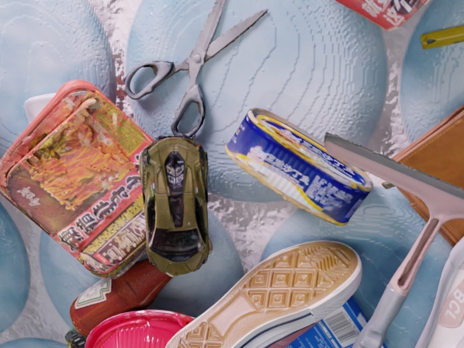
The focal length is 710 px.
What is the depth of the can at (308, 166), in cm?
72.0
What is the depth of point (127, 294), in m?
0.817
